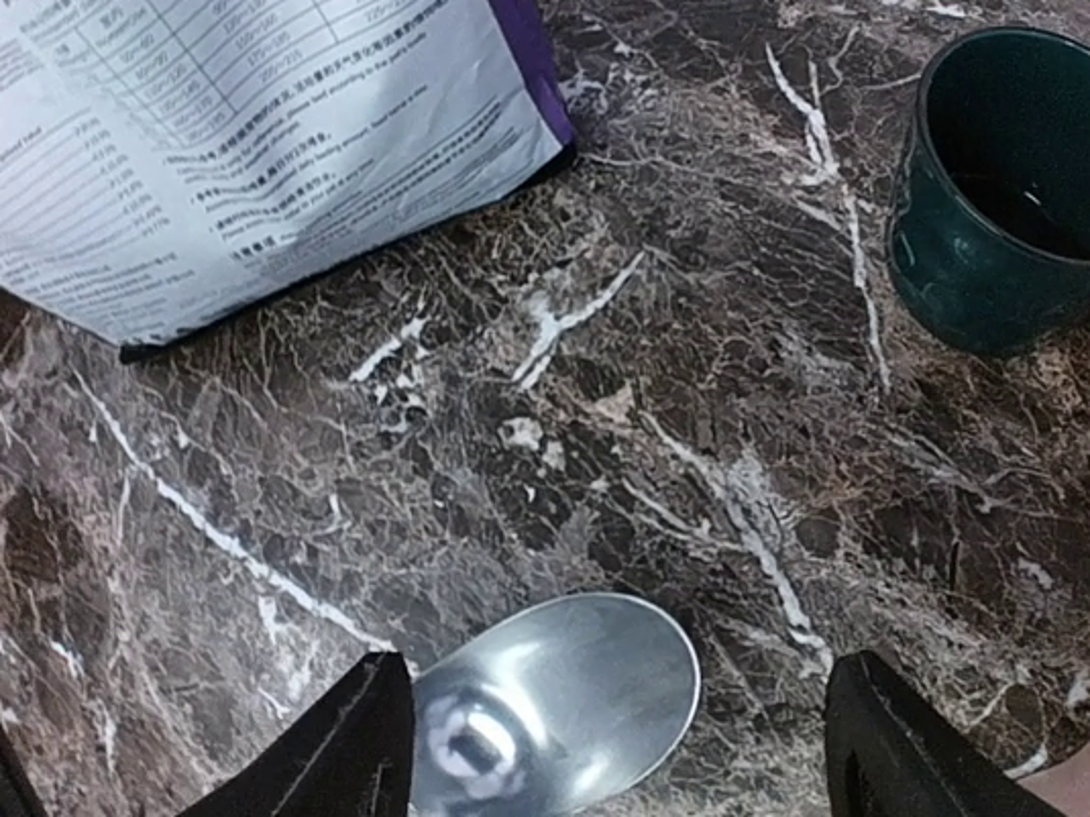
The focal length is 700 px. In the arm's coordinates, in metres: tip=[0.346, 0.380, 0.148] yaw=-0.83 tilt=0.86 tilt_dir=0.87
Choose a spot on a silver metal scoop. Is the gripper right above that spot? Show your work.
Silver metal scoop: pixel (565, 701)
Going straight down, the gripper lands at: (663, 663)
Gap right in the picture ≈ -0.025 m
Gap up in the picture ≈ -0.011 m
Picture right, in the arm's axes = (cos(yaw), sin(yaw)) = (cos(-0.83), sin(-0.83)) = (0.675, -0.738)
Picture up, in the arm's axes = (-sin(yaw), cos(yaw)) = (0.738, 0.675)
Move = gap right × picture right + gap up × picture up = -0.025 × (0.675, -0.738) + (-0.011) × (0.738, 0.675) = (-0.025, 0.011) m
Goal = tip + move = (0.346, 0.380) + (-0.025, 0.011) = (0.321, 0.391) m
Length of the move = √((-0.025)² + 0.011²) = 0.027 m
Lined up (within 0.02 m)? 0.027 ≥ 0.02, so no
